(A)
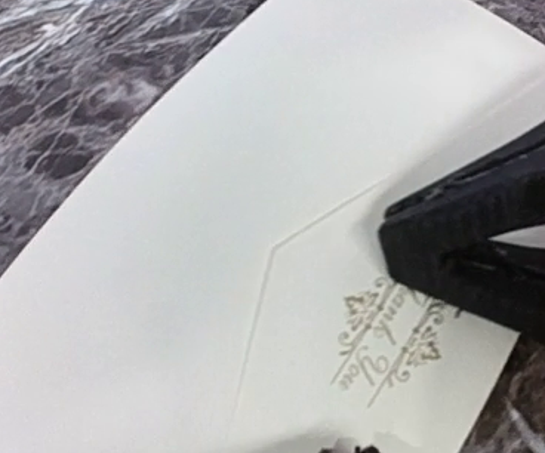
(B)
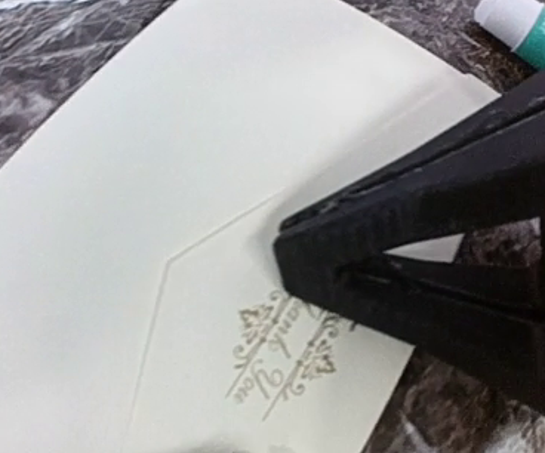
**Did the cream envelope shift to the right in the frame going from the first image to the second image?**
no

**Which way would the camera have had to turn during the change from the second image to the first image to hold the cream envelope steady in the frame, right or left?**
right

